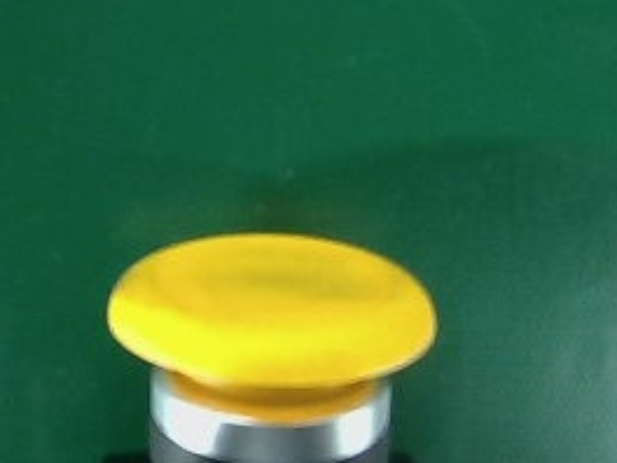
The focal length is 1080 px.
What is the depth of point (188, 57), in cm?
15.5
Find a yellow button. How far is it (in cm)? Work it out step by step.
Position in the image: (265, 312)
Opposite edges: (108, 312), (433, 312)
Span in pixels = 433 − 108 = 325 px
True span ≈ 4.2 cm
Depth = focal length × true span ÷ span in pixels = 1080 × 4.2 ÷ 325 = 14.0 cm
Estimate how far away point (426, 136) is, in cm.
15.6
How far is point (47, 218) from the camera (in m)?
0.156
